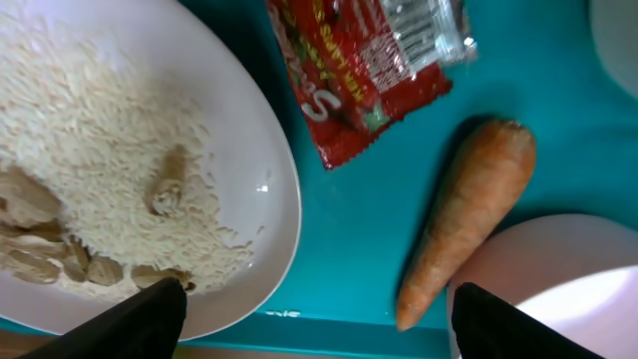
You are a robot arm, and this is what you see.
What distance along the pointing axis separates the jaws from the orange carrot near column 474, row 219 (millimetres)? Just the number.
37

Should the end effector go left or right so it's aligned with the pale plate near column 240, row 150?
left

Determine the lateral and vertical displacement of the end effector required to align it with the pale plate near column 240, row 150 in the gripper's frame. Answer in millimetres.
32 to the left, 24 up

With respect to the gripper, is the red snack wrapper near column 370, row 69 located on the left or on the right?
right

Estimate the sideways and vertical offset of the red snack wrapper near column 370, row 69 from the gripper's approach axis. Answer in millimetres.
18 to the right, 57 up

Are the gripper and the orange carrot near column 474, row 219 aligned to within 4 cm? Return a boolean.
False

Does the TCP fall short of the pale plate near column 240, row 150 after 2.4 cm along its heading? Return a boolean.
True

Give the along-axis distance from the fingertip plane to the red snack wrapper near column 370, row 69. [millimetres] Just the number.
49

